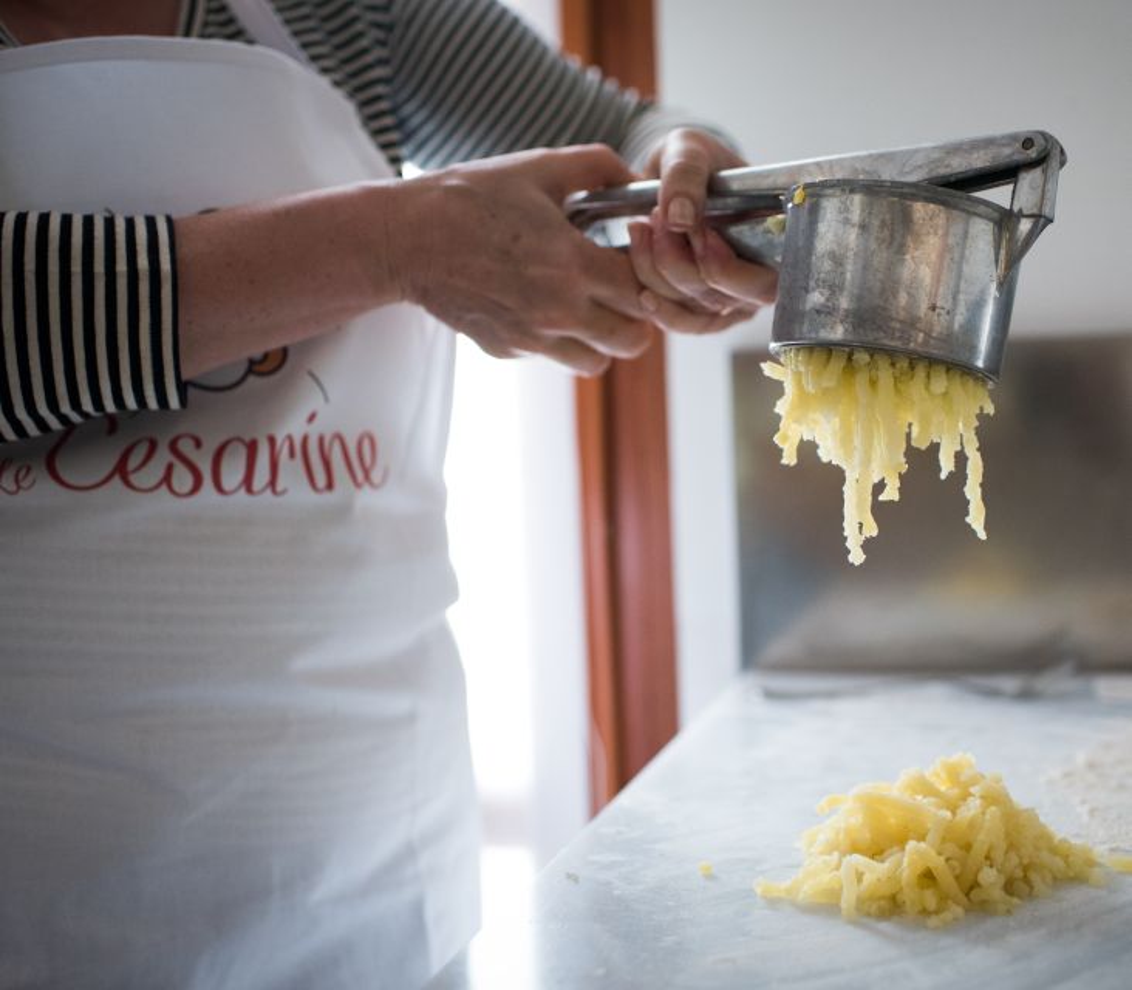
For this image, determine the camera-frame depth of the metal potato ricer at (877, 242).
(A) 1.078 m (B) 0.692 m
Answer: (B) 0.692 m
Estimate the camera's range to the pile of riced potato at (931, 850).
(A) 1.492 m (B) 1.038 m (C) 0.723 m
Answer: (C) 0.723 m
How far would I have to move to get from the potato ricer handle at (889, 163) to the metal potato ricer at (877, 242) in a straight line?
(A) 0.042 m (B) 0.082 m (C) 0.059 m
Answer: (A) 0.042 m
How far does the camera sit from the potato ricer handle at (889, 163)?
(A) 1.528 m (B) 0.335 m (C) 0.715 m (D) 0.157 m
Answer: (C) 0.715 m
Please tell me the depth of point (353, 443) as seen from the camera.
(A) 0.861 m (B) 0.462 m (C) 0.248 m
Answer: (A) 0.861 m
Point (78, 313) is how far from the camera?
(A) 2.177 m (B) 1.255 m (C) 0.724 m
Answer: (C) 0.724 m
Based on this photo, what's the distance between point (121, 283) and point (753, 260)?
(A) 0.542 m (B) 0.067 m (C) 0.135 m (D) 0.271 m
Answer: (D) 0.271 m
